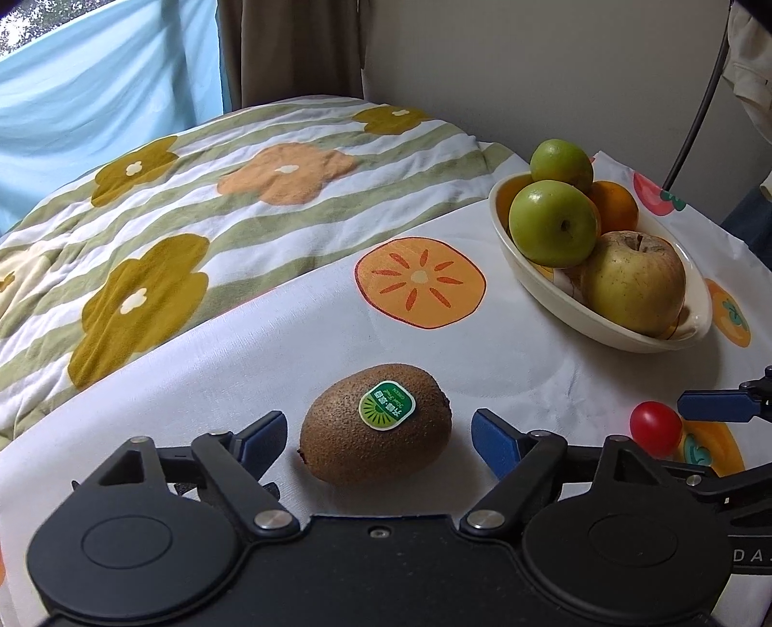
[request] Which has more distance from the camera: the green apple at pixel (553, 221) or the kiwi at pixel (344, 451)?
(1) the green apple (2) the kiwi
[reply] 1
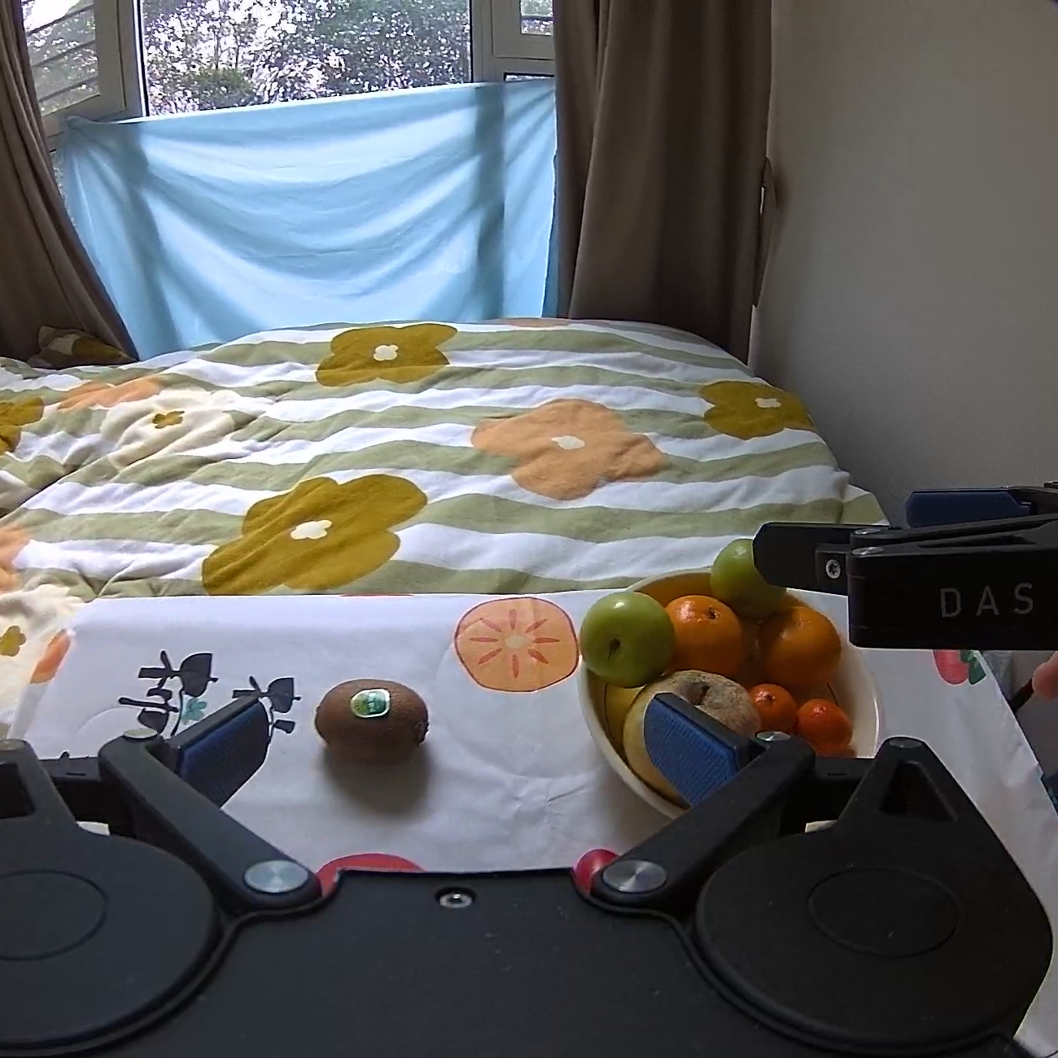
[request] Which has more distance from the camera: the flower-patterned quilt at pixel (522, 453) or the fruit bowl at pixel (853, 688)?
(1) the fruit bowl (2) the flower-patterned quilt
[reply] 2
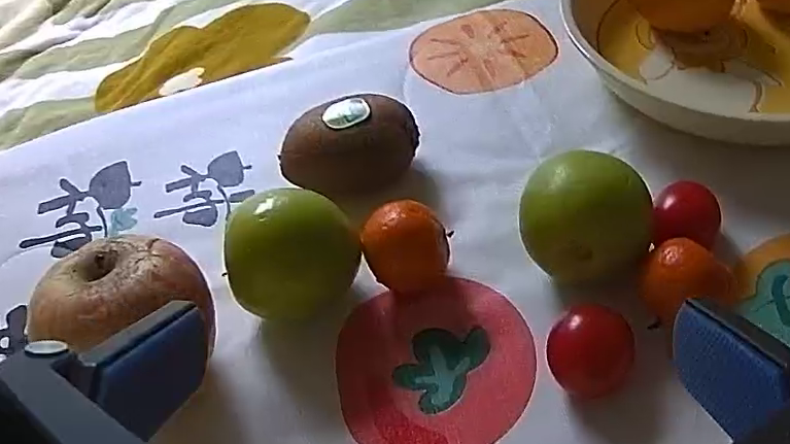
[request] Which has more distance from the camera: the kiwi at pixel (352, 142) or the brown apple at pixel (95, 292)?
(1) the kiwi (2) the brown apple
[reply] 1
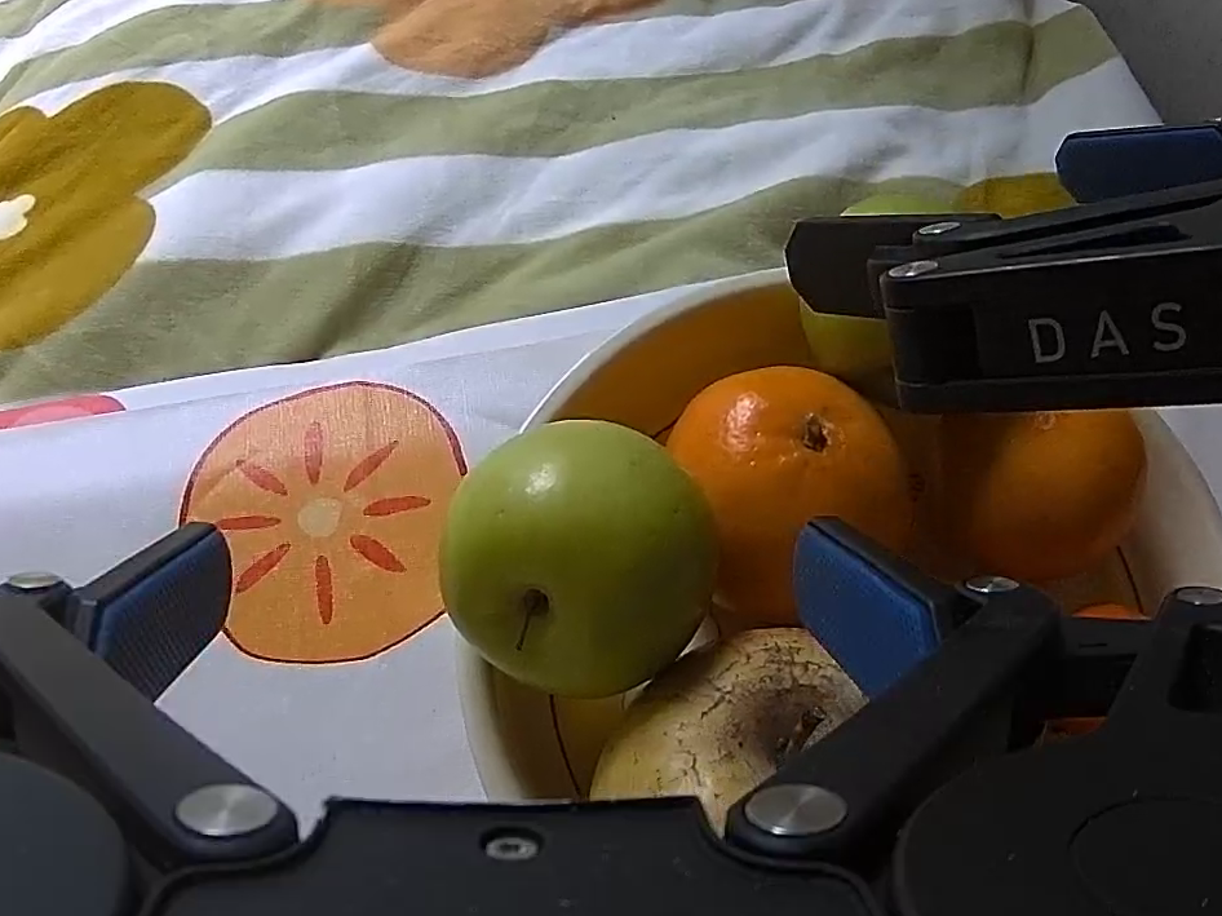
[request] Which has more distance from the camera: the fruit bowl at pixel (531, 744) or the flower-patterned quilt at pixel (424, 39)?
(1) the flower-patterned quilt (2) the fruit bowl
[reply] 1
